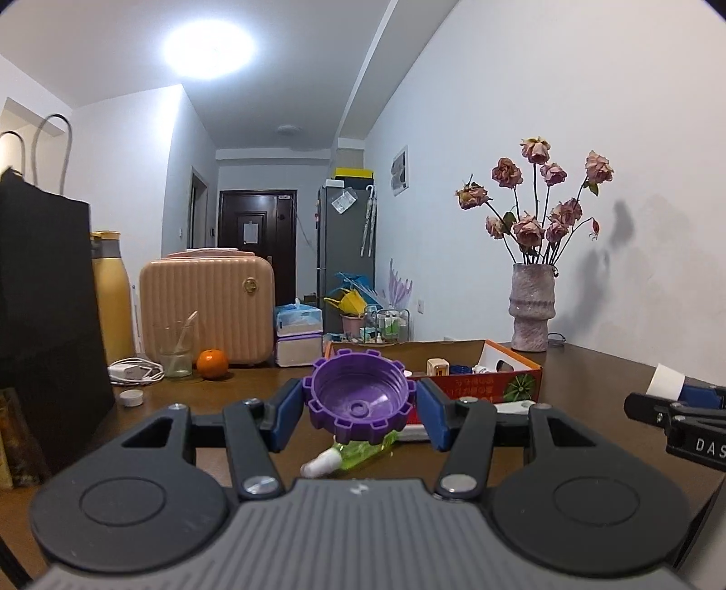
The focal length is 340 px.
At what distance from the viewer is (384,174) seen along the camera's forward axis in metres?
2.95

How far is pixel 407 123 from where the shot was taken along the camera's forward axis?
90.62 inches

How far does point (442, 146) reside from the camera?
1.78m

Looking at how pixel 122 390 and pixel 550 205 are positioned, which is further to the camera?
pixel 550 205

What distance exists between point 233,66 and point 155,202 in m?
1.34

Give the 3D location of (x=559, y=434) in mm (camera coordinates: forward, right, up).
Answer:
(81, 57, -38)

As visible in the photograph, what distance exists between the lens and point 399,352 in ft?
2.15

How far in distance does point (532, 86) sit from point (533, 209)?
487 millimetres

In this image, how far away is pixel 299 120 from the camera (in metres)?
3.49

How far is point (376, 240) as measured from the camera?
129.00 inches

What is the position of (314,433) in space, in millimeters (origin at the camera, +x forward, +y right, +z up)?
(413, -62, -168)

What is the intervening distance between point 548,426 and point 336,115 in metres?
3.93

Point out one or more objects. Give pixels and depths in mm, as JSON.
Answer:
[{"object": "red cardboard box", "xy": [495, 386], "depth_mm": 445}, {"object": "purple toothed cap", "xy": [359, 402], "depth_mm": 152}, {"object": "green spray bottle", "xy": [359, 452], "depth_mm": 334}]

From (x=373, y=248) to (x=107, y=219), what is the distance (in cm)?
256.1

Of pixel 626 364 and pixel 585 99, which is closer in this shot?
pixel 626 364

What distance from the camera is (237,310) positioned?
0.66 meters

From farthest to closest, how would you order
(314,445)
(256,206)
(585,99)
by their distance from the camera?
(256,206), (585,99), (314,445)

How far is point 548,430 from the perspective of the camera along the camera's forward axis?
78mm
